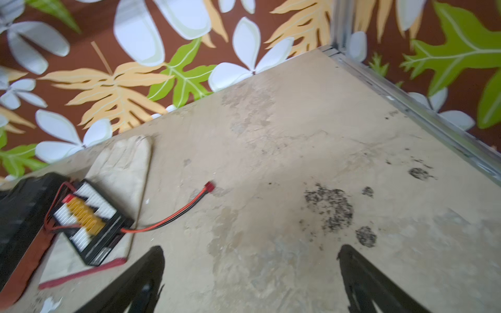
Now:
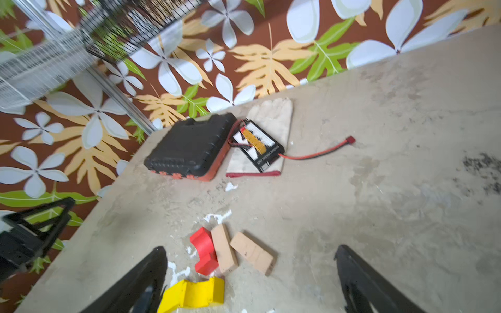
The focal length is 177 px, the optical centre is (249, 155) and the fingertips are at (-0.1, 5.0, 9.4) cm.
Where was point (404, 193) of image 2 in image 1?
[260, 253]
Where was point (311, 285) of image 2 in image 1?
out of view
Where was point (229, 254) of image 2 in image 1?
out of view
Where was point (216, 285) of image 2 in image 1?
out of view
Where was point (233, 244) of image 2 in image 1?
out of view
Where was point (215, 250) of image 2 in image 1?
out of view
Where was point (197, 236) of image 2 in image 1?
out of view
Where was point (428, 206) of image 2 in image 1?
[282, 266]
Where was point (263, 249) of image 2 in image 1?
out of view
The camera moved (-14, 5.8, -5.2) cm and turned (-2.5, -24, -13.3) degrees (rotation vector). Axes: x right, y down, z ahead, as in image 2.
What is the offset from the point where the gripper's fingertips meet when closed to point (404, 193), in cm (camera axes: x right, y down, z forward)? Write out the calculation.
Match in image 1: (260, 253)
Lens distortion: small
With the camera's turn undone = (260, 253) rotated by (2.5, 24, 13.3) degrees = (314, 260)
Shift in x = 314 − 404 = -90 px
Pixels from centre = 314 − 249 = 65 px
Depth = (focal length × move right − pixels from centre × move ahead) / shift = (177 × (-14) − 65 × (-5.2)) / (-90) = (-2478 − (-338)) / (-90) = -2140 / (-90) = 23.8 cm
Right of the camera ≈ 20.9 cm
Down from the camera ≈ 4.8 cm
From the fingertips = (right, down, depth) − fingertips = (20.9, 4.8, 23.8) − (-0.1, 5.0, 9.4) = (21.0, -0.2, 14.4) cm
If I closed now, would that point be between the fingertips? no
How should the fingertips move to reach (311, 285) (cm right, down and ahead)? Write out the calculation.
Match in image 1: out of view, so can't triangulate
Depth by eye ≈ 22.1 cm
Right of the camera ≈ 7.7 cm
Down from the camera ≈ 15.3 cm
From the fingertips = (right, down, depth) − fingertips = (7.7, 15.3, 22.1) − (-0.1, 5.0, 9.4) = (7.8, 10.3, 12.7) cm
If I closed now, would that point be between the fingertips? no
